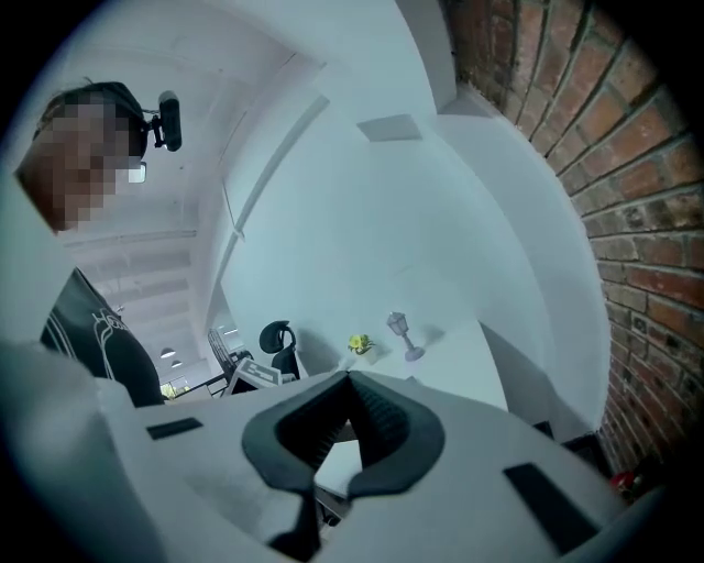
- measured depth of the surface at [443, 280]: 56 centimetres
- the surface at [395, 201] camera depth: 60 centimetres
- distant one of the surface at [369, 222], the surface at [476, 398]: The surface at [369, 222]
